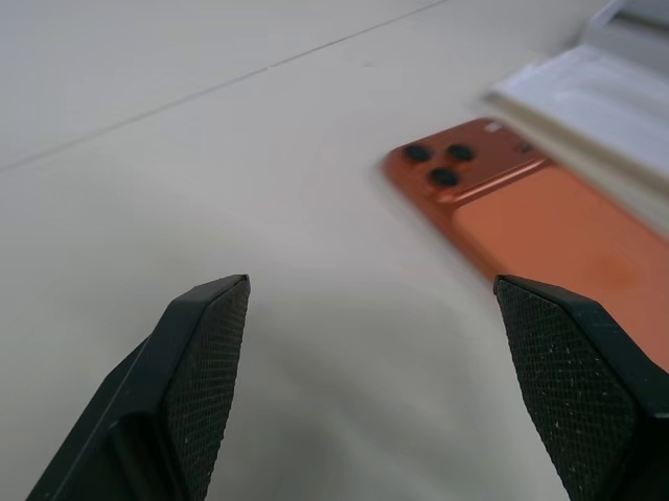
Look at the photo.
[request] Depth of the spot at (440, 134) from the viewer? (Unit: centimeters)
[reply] About 19.8 cm.
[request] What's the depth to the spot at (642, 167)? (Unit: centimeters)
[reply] About 20.1 cm.
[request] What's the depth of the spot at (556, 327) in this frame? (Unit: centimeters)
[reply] About 7.4 cm.
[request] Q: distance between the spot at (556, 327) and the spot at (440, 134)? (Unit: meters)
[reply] About 0.142 m.
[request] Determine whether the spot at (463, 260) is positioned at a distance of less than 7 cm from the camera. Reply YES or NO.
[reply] NO.
